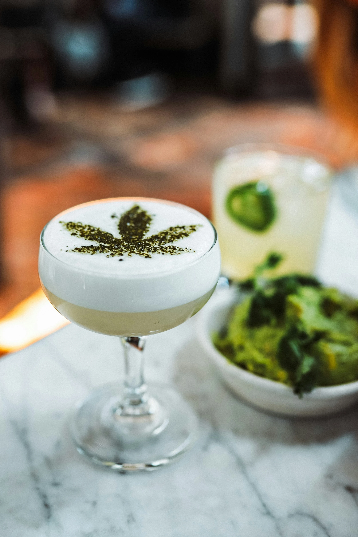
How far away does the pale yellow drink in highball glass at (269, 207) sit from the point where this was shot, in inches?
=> 21.1 in
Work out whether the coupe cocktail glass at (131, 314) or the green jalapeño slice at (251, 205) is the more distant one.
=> The green jalapeño slice
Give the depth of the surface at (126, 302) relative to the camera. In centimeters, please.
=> 36.6 cm
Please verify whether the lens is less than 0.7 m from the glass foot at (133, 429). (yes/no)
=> Yes
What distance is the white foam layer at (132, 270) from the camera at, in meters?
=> 0.364 m
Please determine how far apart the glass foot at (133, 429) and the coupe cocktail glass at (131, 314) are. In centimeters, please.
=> 8.6 cm
